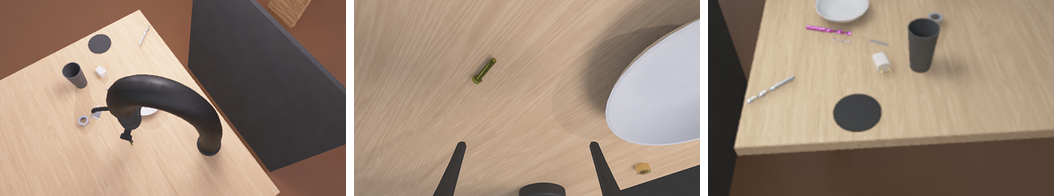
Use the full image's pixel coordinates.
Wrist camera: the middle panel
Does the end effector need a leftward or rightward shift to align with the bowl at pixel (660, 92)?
Right.
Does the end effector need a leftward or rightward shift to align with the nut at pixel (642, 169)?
Right.
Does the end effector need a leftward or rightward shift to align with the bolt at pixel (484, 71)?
Left.
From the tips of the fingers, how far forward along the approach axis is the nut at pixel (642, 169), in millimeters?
59 millimeters.
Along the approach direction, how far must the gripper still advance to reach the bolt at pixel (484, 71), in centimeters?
5.8 centimeters.
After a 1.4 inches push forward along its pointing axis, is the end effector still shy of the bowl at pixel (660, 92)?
Yes.
